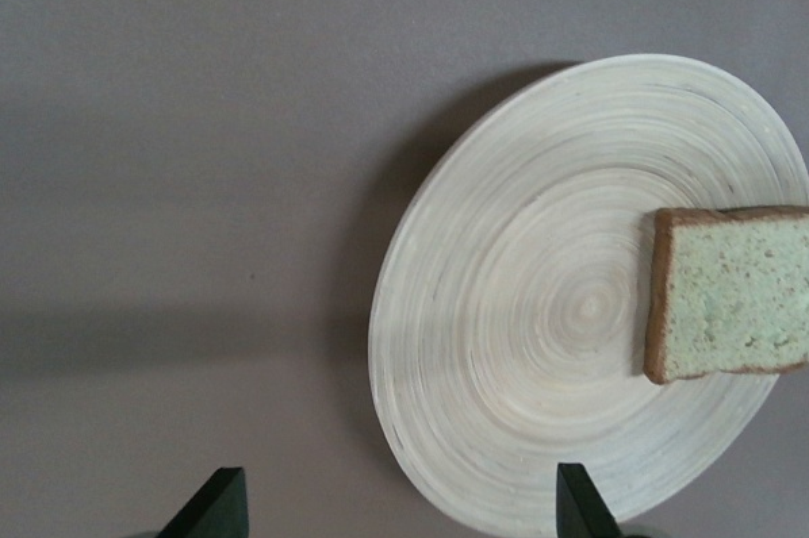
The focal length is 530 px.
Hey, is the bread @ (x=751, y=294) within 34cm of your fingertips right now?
Yes

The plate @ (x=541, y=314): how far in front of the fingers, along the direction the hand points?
It's 16.1cm.

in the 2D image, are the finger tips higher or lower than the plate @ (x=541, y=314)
The finger tips are lower in the 2D image.

